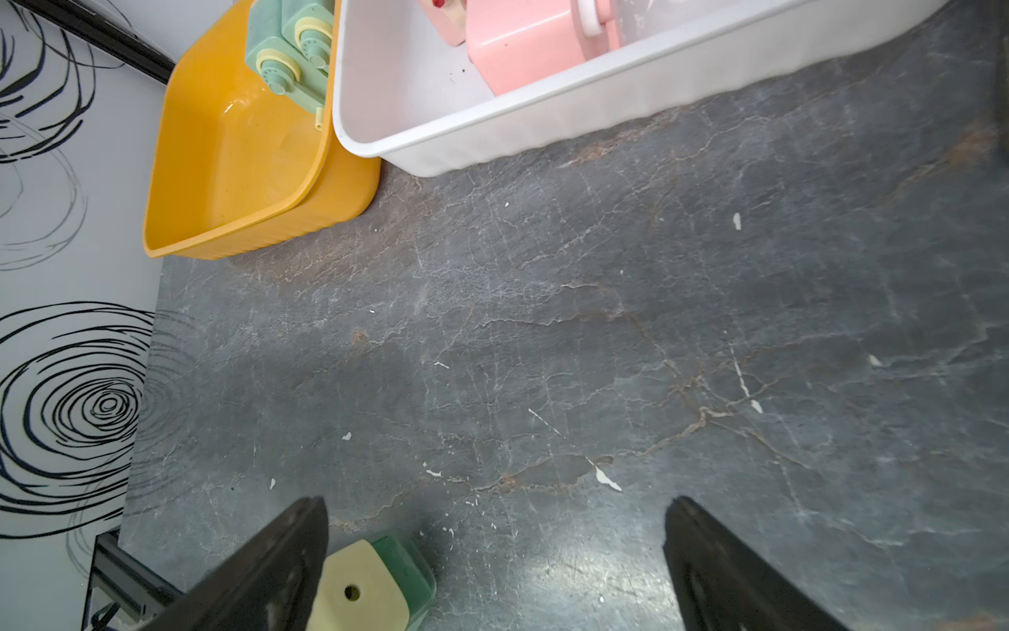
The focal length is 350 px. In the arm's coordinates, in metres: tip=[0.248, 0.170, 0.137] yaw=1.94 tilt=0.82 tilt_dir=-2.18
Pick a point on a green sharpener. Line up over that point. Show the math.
Green sharpener: pixel (382, 585)
Going straight down, the gripper lands at: (609, 447)
Gap right in the image: about -0.131 m
Gap up in the image: about -0.082 m
Image right, in the arm's axes = (cos(yaw), sin(yaw)) = (cos(1.94), sin(1.94)) = (-0.361, 0.933)
Image up, in the arm's axes = (-sin(yaw), cos(yaw)) = (-0.933, -0.361)
Move = gap right * image right + gap up * image up = -0.131 * (-0.361, 0.933) + (-0.082) * (-0.933, -0.361) = (0.124, -0.093) m
New position = tip + move = (0.248, 0.170) + (0.124, -0.093) = (0.372, 0.077) m
Distance to move = sqrt(0.124^2 + (-0.093)^2) = 0.155 m
Lined up to begin with (within 0.02 m)? 0.155 >= 0.02, so no
